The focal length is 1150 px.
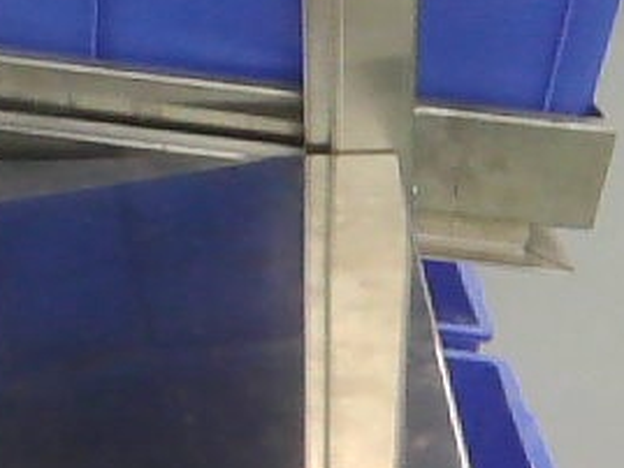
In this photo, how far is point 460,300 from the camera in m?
1.305

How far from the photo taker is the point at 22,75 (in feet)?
2.259

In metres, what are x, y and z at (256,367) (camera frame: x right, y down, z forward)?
(-0.021, 0.051, 0.430)

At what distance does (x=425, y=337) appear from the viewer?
45.2 cm

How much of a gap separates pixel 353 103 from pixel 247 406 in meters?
0.283

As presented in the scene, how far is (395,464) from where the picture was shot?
369 millimetres

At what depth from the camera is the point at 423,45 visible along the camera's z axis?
0.708 m

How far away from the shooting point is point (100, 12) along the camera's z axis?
0.705 metres

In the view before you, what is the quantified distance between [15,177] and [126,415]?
0.277 meters

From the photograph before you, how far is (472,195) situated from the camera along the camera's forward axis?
2.352ft

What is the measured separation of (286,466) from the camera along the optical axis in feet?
1.212

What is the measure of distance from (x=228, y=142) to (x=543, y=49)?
198 millimetres

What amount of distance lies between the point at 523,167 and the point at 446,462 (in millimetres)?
367

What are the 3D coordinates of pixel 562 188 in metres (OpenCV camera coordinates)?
(0.153, -0.027, 0.711)

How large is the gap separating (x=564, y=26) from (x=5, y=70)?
33.5cm

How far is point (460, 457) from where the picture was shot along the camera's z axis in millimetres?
373

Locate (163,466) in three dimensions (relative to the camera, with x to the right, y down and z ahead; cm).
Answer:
(-4.9, 7.7, 37.0)
